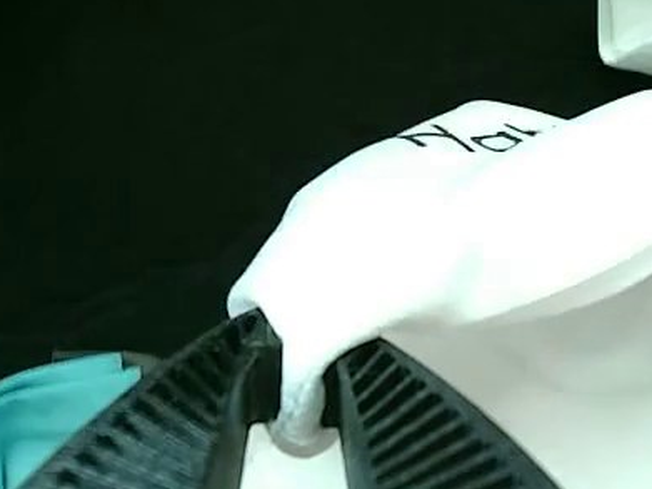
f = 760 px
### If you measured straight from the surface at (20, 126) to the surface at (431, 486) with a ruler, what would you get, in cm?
Just about 28.1 cm.

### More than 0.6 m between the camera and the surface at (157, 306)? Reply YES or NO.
NO

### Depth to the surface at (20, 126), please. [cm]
Approximately 32.1 cm.

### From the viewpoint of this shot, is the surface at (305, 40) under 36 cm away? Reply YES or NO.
YES

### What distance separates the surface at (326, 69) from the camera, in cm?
It's 28.4 cm away.

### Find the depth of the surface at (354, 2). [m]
Depth: 0.282 m.

